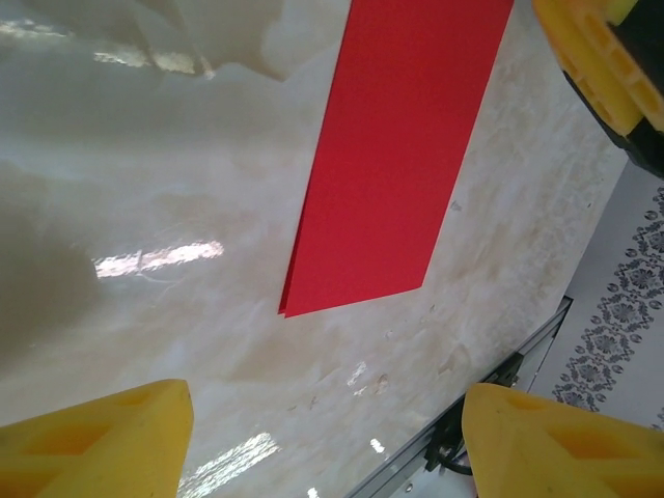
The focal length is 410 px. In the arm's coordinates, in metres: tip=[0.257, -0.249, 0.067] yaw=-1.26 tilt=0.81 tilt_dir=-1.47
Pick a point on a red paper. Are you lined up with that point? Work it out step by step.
Red paper: at (416, 59)
Going straight down, the gripper lands at: (201, 291)
Offset right in the picture ≈ 0.098 m
Offset up in the picture ≈ 0.055 m
Picture right, in the arm's axes = (cos(yaw), sin(yaw)) = (cos(-1.26), sin(-1.26)) = (0.306, -0.952)
Picture up, in the arm's axes = (-sin(yaw), cos(yaw)) = (0.952, 0.306)
Move = offset right × picture right + offset up × picture up = 0.098 × (0.306, -0.952) + 0.055 × (0.952, 0.306) = (0.082, -0.076) m
New position = tip + move = (0.257, -0.249) + (0.082, -0.076) = (0.339, -0.325) m
Distance to move = √(0.082² + (-0.076)²) = 0.112 m
Lined up (within 0.02 m)? 0.112 ≥ 0.02, so no
